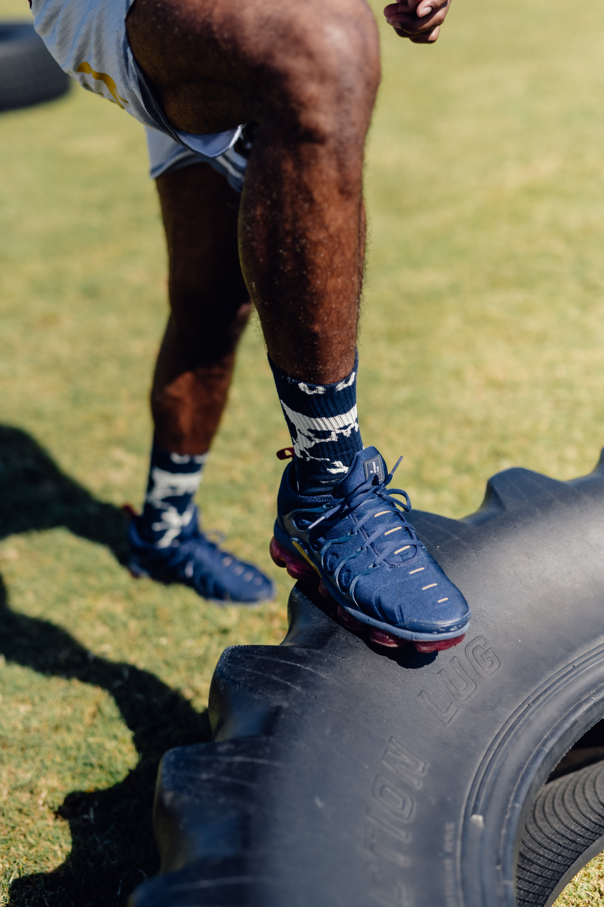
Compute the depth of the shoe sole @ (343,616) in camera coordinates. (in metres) About 1.269 m.
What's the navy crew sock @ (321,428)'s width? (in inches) About 2.9 in.
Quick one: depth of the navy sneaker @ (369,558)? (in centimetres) About 124.0 cm.
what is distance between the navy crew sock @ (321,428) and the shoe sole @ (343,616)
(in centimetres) About 21.8 cm.
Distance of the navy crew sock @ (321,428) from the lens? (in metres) About 1.223 m.
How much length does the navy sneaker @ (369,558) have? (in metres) About 0.272 m.
